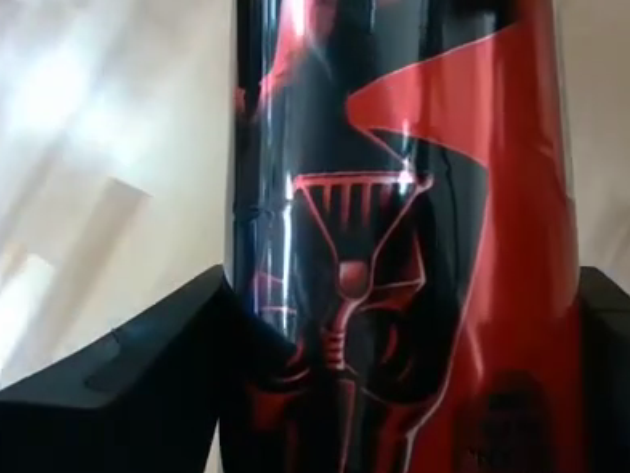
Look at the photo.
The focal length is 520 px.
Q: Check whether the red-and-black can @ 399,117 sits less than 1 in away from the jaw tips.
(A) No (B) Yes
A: A
